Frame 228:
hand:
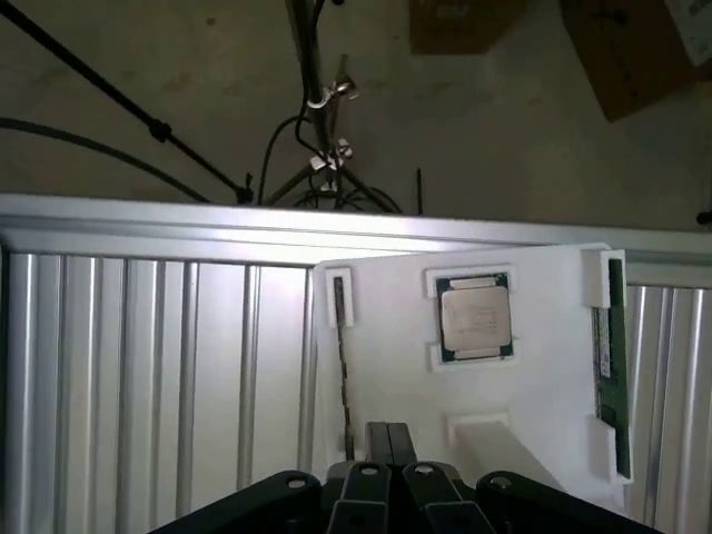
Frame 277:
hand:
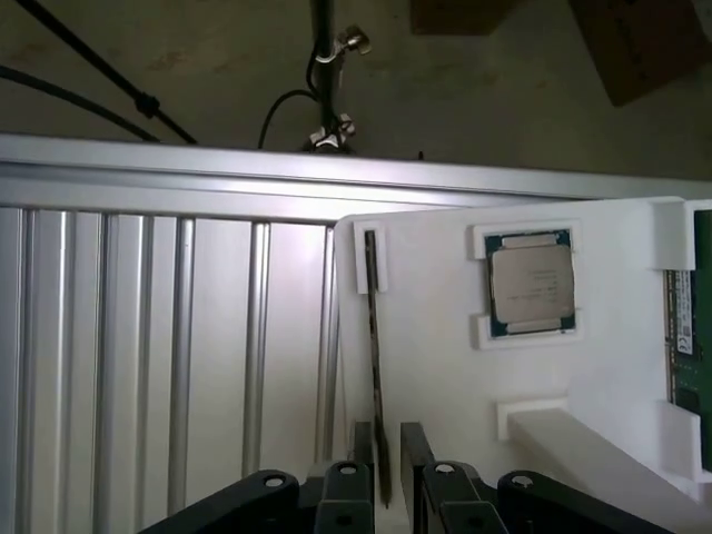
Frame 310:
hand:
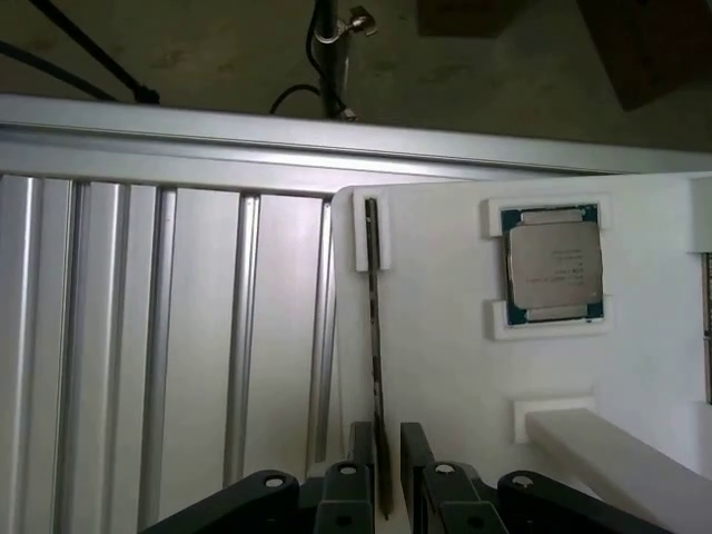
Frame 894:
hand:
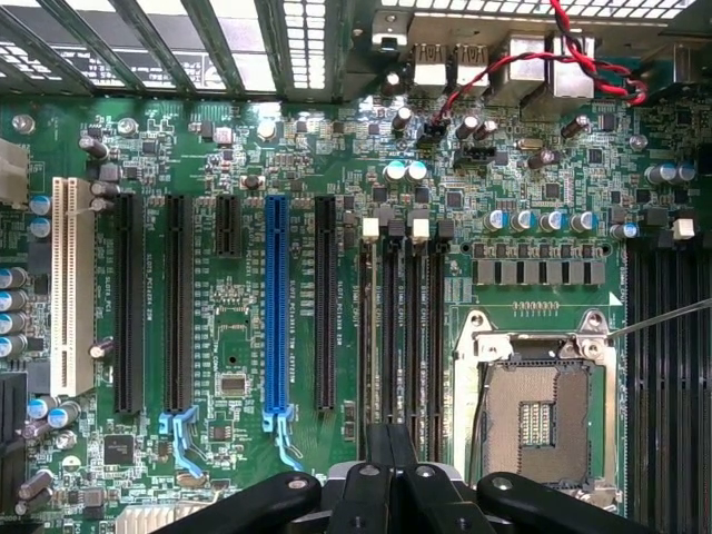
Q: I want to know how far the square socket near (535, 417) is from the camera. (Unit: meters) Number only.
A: 0.198
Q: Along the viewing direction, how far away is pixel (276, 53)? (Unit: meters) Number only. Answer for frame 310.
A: 1.050
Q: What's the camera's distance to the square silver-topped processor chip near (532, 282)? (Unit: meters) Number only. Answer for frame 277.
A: 0.222
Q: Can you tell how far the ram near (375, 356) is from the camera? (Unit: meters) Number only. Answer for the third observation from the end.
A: 0.220
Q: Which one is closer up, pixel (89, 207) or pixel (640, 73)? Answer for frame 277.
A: pixel (89, 207)
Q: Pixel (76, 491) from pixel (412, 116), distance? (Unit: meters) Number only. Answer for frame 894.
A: 0.216
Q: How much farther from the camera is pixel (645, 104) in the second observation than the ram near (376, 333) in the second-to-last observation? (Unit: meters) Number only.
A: 0.932
